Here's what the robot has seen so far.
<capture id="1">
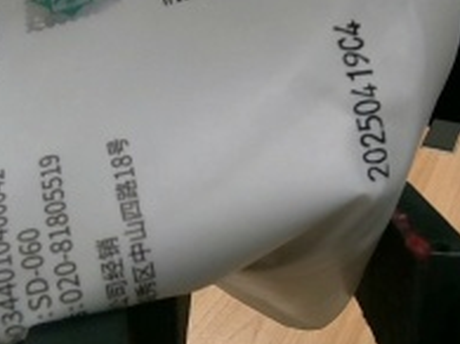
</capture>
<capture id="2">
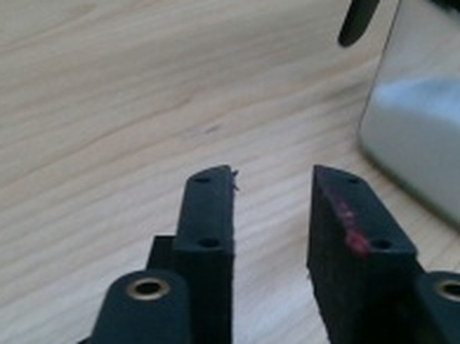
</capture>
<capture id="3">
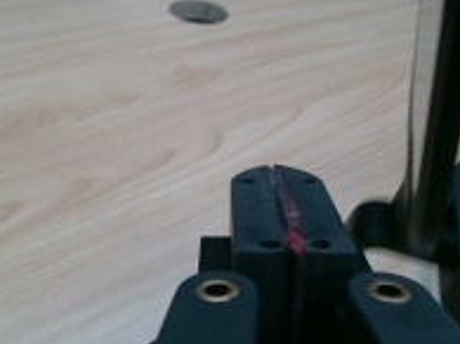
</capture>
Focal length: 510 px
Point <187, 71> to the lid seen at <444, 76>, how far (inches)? approximately 10.9 inches
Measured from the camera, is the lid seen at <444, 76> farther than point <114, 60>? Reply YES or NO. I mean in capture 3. NO
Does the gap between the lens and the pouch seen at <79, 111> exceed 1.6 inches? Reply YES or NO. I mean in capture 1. YES
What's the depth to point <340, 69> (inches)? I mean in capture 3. approximately 15.1 inches
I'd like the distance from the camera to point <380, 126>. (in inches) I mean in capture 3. approximately 13.1 inches
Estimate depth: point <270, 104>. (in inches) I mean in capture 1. approximately 2.2 inches
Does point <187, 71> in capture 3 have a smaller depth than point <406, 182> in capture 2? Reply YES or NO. NO
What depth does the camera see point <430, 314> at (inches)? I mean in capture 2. approximately 2.6 inches
